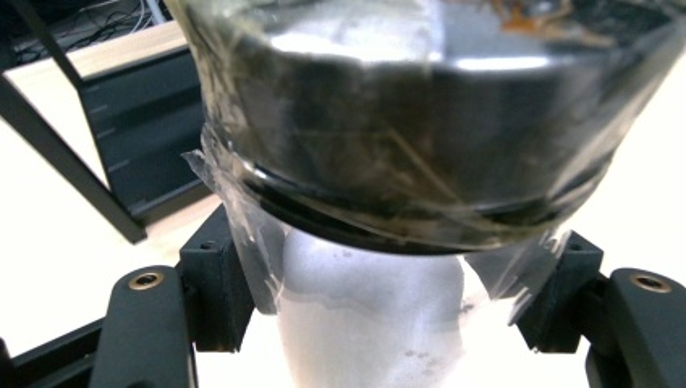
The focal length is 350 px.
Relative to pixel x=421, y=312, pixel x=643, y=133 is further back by 23.2 cm.
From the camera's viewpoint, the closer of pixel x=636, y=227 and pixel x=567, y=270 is pixel x=567, y=270.
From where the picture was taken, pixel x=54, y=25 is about 174.4 cm away.
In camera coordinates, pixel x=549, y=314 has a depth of 7.6 cm.
